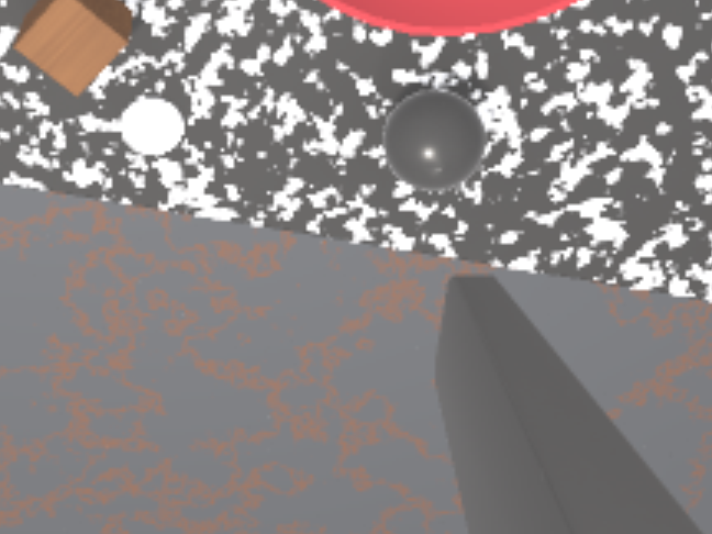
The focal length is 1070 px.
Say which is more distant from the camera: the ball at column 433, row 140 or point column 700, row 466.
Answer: point column 700, row 466
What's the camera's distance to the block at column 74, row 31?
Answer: 37.1 cm
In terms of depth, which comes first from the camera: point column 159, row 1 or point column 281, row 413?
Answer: point column 159, row 1
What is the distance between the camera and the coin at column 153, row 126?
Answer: 42.8 cm
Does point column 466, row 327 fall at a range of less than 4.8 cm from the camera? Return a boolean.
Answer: false
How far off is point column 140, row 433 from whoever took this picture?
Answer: 157.0 cm
